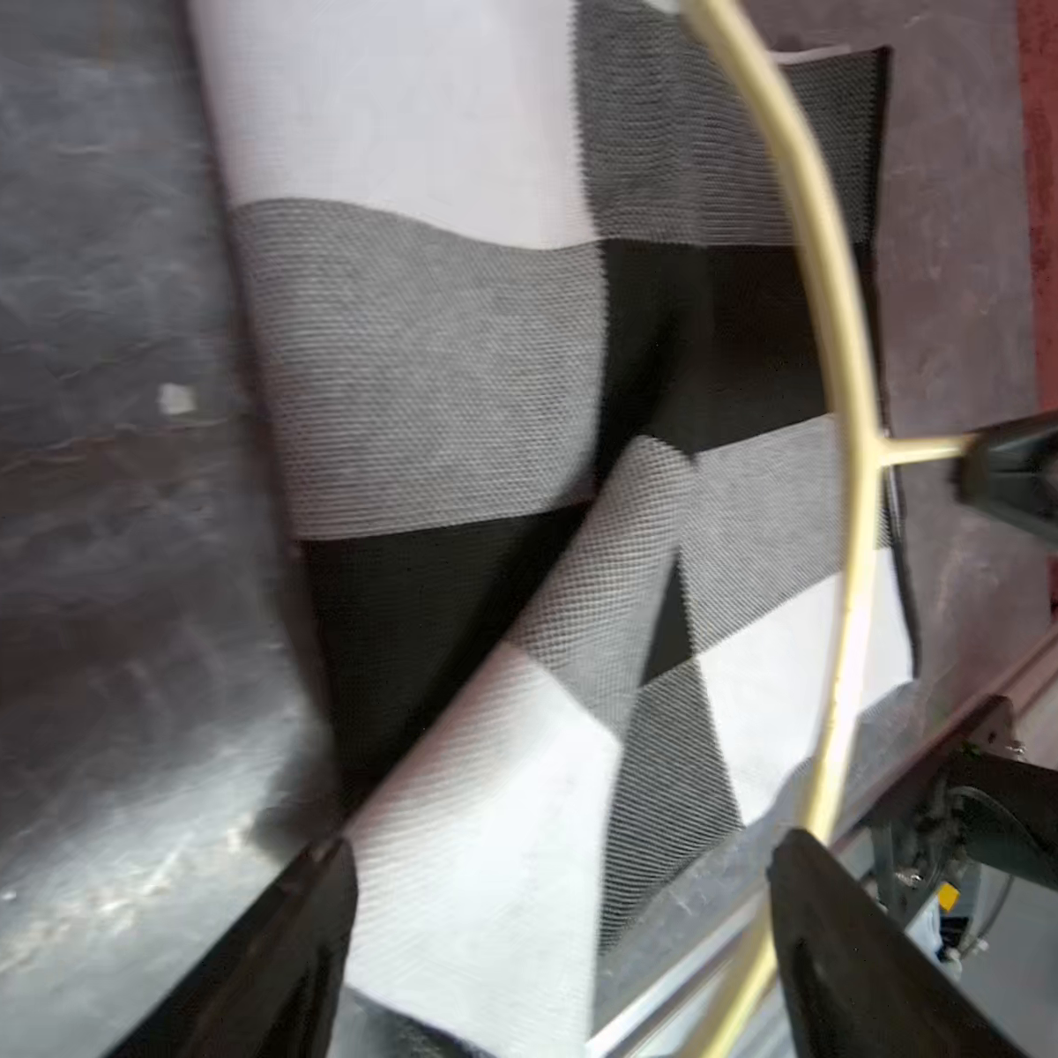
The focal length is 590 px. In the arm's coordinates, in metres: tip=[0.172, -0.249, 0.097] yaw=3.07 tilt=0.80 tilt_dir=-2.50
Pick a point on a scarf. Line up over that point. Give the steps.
Scarf: at (480, 823)
Going straight down, the gripper lands at: (379, 732)
Error right in the image ~ 0.014 m
Error up in the image ~ -0.016 m
Image right, in the arm's axes = (cos(yaw), sin(yaw)) = (cos(3.07), sin(3.07)) = (-0.997, 0.072)
Image up, in the arm's axes = (-sin(yaw), cos(yaw)) = (-0.072, -0.997)
Move = error right * image right + error up * image up = 0.014 * (-0.997, 0.072) + (-0.016) * (-0.072, -0.997) = (-0.013, 0.017) m
Target = tip + move = (0.172, -0.249) + (-0.013, 0.017) = (0.159, -0.232) m
Distance to move = sqrt((-0.013)**2 + 0.017**2) = 0.021 m
Already lined up (within 0.02 m)? 0.021 >= 0.02, so no
